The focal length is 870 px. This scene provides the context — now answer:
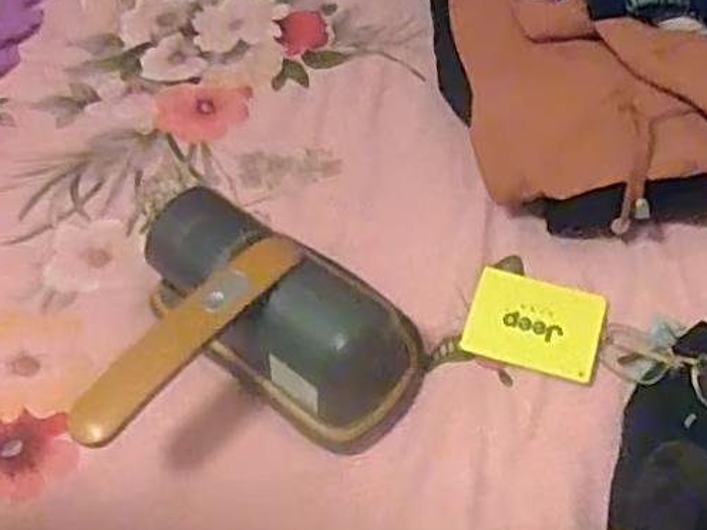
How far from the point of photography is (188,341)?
0.51 metres

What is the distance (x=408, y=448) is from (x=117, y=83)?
0.48 meters

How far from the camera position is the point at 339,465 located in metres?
0.58

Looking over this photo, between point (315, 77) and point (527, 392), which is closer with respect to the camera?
point (527, 392)

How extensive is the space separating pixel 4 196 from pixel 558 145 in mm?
452

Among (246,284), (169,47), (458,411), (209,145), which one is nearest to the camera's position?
(246,284)

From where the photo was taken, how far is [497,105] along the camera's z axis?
70.1 centimetres

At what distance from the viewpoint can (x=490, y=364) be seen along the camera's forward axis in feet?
1.98

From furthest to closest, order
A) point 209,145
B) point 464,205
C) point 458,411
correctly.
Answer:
point 209,145, point 464,205, point 458,411

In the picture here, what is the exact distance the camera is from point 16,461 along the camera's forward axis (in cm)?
58.3

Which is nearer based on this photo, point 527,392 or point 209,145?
point 527,392

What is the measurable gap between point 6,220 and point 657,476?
522mm

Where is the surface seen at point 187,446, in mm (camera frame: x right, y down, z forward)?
(-109, 118, 581)

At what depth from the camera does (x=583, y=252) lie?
63.5 centimetres

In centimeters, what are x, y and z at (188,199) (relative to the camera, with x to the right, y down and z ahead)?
(-11.8, -4.8, 61.9)

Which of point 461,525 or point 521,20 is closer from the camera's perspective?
point 461,525

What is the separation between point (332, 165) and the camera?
2.414 feet

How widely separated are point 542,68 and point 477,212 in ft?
0.43

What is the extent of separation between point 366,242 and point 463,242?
0.07 metres

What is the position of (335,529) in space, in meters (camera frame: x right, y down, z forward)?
(-0.012, 0.163, 0.555)

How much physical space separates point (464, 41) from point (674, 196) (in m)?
0.25

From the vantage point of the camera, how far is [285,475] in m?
0.57

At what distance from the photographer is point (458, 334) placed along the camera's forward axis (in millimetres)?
611
